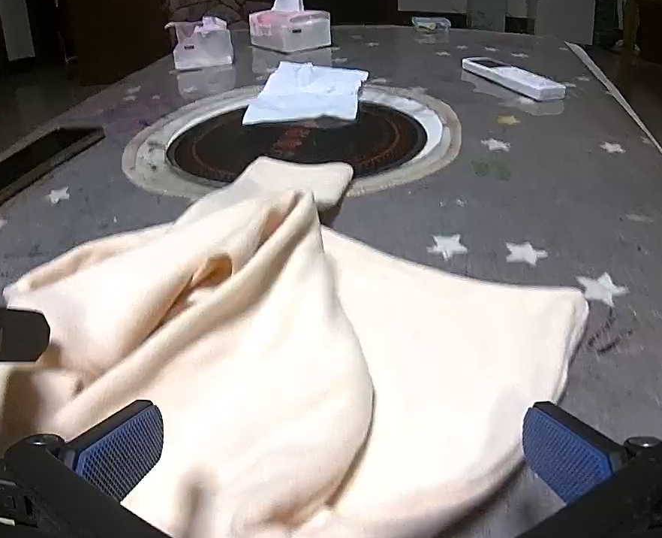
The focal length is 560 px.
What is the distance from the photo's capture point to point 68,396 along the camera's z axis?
17.8cm

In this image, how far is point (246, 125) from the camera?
20.79 inches

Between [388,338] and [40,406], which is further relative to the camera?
[388,338]

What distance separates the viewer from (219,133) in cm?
51.0

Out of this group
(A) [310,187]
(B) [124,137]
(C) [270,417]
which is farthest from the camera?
(B) [124,137]

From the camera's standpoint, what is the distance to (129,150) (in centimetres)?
48.6

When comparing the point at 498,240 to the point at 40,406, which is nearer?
the point at 40,406

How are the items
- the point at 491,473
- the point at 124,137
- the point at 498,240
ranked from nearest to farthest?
the point at 491,473 < the point at 498,240 < the point at 124,137

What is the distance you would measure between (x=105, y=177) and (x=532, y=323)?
1.172ft

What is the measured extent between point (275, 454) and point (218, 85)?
1.875 feet

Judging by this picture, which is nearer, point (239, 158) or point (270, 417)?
point (270, 417)

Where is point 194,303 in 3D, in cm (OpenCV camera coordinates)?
(-5.8, 1.4, 23.2)

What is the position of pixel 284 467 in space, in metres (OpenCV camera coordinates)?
(-0.015, 0.063, 0.169)

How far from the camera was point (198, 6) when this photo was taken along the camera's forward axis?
364.5cm

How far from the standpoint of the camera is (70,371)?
0.19 m

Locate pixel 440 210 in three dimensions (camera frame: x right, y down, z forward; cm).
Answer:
(7.0, -3.8, 35.5)

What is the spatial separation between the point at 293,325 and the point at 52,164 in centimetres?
35.9

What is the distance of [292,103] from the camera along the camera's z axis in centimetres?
55.9

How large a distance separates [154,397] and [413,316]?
121 mm

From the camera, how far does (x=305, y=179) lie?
38.2cm

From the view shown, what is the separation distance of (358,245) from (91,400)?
17.1cm

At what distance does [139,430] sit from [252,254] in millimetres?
125

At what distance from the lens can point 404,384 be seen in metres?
0.22
